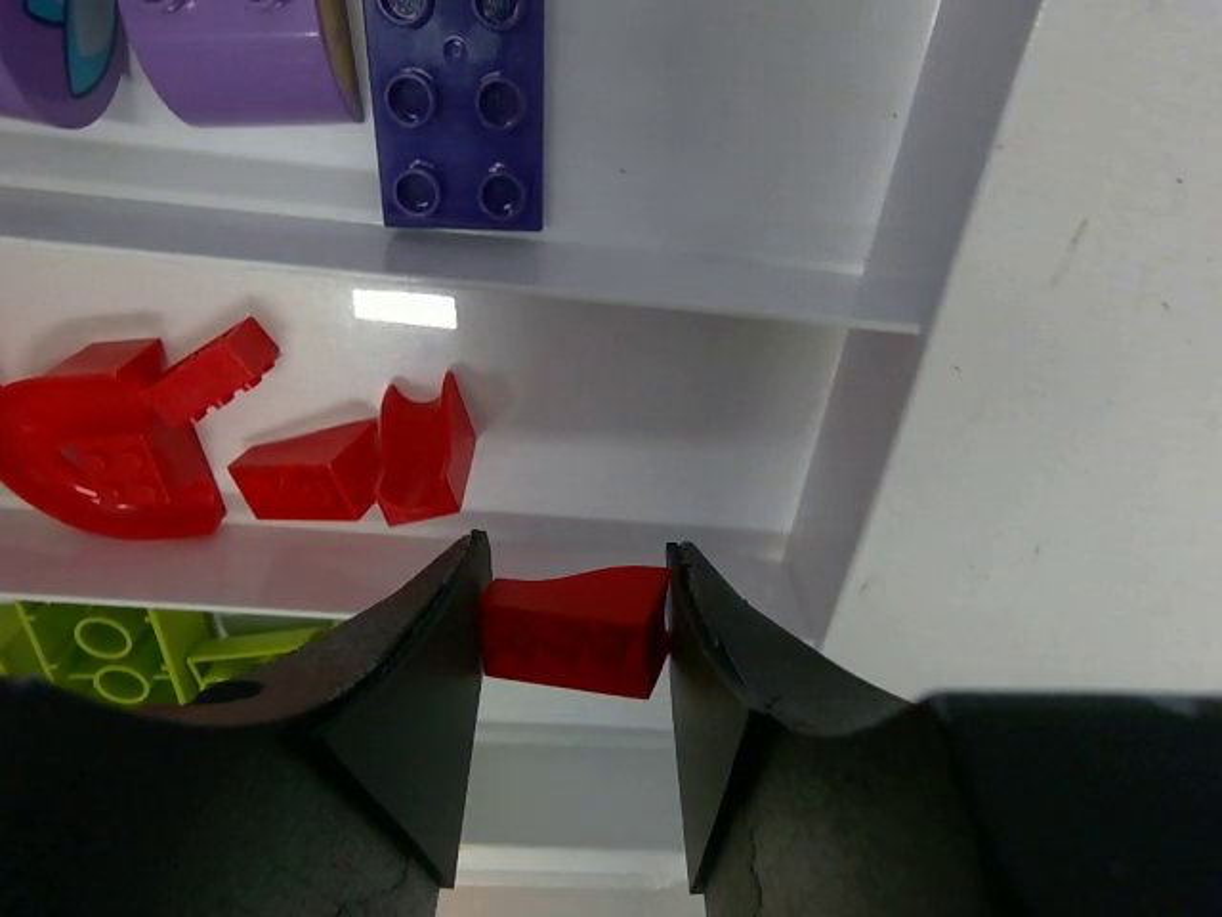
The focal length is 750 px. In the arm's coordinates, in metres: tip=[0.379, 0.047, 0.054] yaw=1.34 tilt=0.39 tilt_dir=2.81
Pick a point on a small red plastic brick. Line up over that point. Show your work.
Small red plastic brick: pixel (587, 631)
Going straight down, the gripper lands at: (578, 552)
Gap right in the picture ≈ 0.001 m
Gap up in the picture ≈ 0.003 m
Picture right, in the arm's axes = (cos(yaw), sin(yaw)) = (cos(1.34), sin(1.34)) = (0.229, 0.973)
Picture up, in the arm's axes = (-sin(yaw), cos(yaw)) = (-0.973, 0.229)
Move = gap right × picture right + gap up × picture up = 0.001 × (0.229, 0.973) + 0.003 × (-0.973, 0.229) = (-0.003, 0.002) m
New position = tip + move = (0.379, 0.047) + (-0.003, 0.002) = (0.376, 0.049) m
Length of the move = √((-0.003)² + 0.002²) = 0.004 m
Lined up before the move (within 0.02 m)? 0.004 < 0.02, so yes
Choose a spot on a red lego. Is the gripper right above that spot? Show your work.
Red lego: pixel (231, 363)
Going straight down, the gripper lands at: (578, 552)
Gap right in the picture ≈ -0.073 m
Gap up in the picture ≈ 0.030 m
Picture right, in the arm's axes = (cos(yaw), sin(yaw)) = (cos(1.34), sin(1.34)) = (0.229, 0.973)
Picture up, in the arm's axes = (-sin(yaw), cos(yaw)) = (-0.973, 0.229)
Move = gap right × picture right + gap up × picture up = -0.073 × (0.229, 0.973) + 0.030 × (-0.973, 0.229) = (-0.046, -0.064) m
New position = tip + move = (0.379, 0.047) + (-0.046, -0.064) = (0.333, -0.017) m
Length of the move = √((-0.046)² + (-0.064)²) = 0.079 m
Lined up (within 0.02 m)? 0.079 ≥ 0.02, so no
